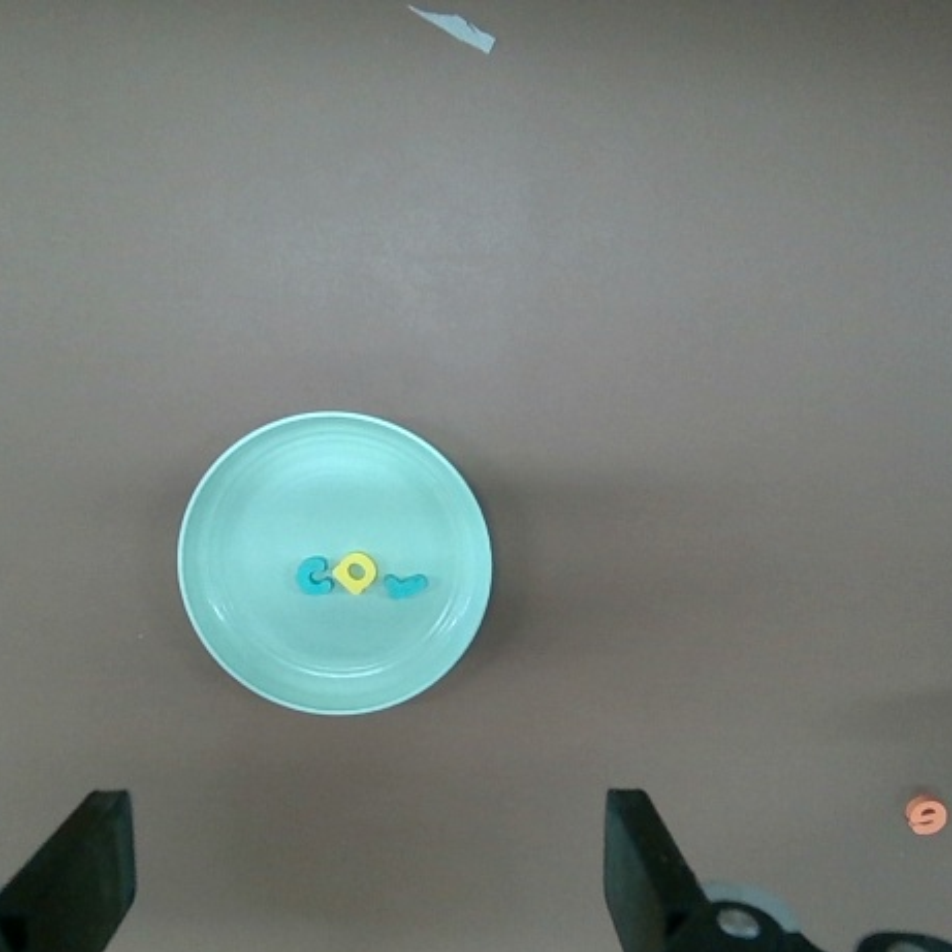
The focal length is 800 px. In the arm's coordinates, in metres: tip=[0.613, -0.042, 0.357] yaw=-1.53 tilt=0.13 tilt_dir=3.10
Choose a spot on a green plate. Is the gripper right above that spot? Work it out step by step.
Green plate: pixel (333, 641)
Spot straight below the gripper: (410, 483)
Gap right in the picture: about -0.053 m
Gap up in the picture: about -0.105 m
Picture right, in the arm's axes = (cos(yaw), sin(yaw)) = (cos(-1.53), sin(-1.53)) = (0.041, -0.999)
Picture up, in the arm's axes = (-sin(yaw), cos(yaw)) = (0.999, 0.041)
Move = gap right * picture right + gap up * picture up = -0.053 * (0.041, -0.999) + (-0.105) * (0.999, 0.041) = (-0.107, 0.049) m
Target = tip + move = (0.613, -0.042) + (-0.107, 0.049) = (0.506, 0.007) m
Length of the move = sqrt((-0.107)^2 + 0.049^2) = 0.118 m
Lined up (within 0.02 m)? 0.118 >= 0.02, so no
